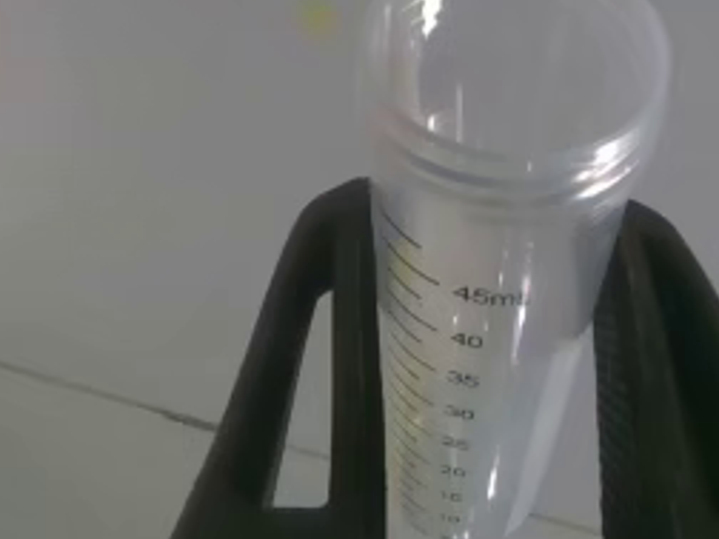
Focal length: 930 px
In this photo, of point 72,534 and point 161,232, the more distant one is point 72,534.
The camera is separated from point 172,163 by 34.4 cm.
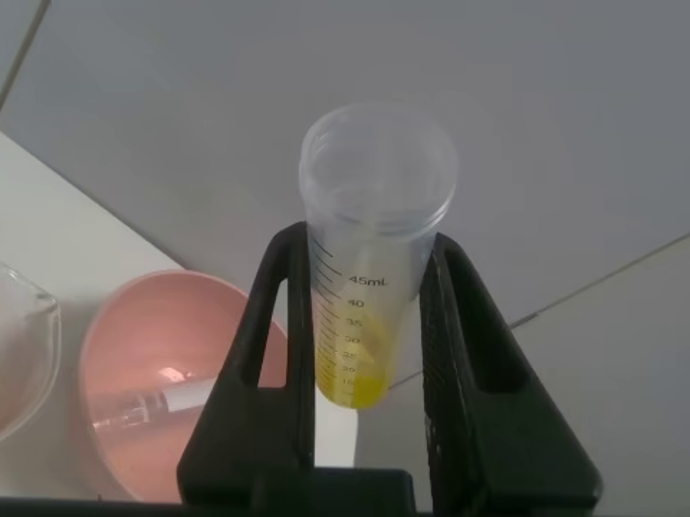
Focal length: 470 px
The camera is separated from point 89,35 by 28.3 cm.
